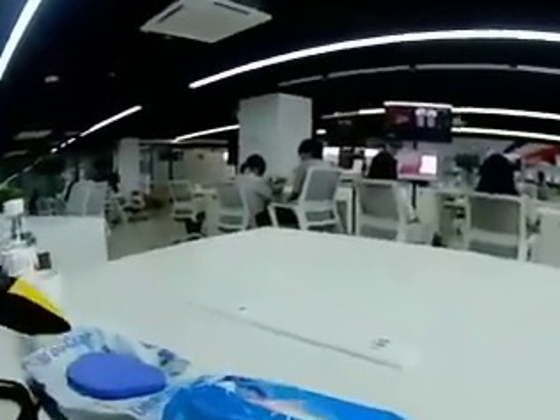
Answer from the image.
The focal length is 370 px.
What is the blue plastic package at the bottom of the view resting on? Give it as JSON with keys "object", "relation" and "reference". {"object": "blue plastic package", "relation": "on", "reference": "white table"}
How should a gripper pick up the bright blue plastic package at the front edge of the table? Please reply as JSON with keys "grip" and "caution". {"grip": "pinch the package gently from its sides", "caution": "avoid squeezing hard, since the soft wrapping could crumple or tear"}
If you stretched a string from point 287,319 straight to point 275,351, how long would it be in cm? 8.5 centimeters
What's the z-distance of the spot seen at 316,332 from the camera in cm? 40.2 centimeters
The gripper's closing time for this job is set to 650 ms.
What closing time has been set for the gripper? The gripper's closing time is set to 650 ms.
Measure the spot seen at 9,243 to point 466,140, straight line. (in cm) 523.7 centimeters
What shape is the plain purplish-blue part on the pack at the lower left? A rounded oval.
